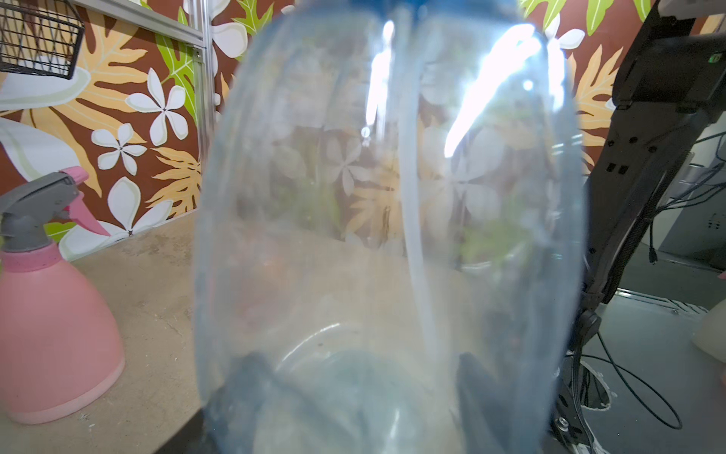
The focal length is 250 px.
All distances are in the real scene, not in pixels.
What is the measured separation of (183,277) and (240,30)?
0.54 metres

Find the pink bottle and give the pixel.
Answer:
(55, 334)

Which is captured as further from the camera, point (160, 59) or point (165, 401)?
point (160, 59)

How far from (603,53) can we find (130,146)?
3.100 ft

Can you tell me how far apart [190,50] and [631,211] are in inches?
34.07

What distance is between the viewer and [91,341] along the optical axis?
0.809ft

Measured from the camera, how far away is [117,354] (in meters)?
0.28

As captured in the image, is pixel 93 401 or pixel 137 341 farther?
pixel 137 341

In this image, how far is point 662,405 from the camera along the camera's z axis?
0.36 metres

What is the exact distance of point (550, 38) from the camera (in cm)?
48.3

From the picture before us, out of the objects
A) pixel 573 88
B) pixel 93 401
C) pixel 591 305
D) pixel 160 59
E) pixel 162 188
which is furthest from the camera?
pixel 162 188

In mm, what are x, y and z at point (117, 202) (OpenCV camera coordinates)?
(-503, -42, 521)

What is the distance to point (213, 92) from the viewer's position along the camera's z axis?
2.179 feet

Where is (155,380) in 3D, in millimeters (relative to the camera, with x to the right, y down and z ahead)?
(-229, 163, 283)

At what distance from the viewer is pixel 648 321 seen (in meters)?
0.55

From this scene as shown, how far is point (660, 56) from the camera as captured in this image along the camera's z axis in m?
0.25

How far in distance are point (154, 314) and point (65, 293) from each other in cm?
15.1

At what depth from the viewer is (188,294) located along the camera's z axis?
16.08 inches
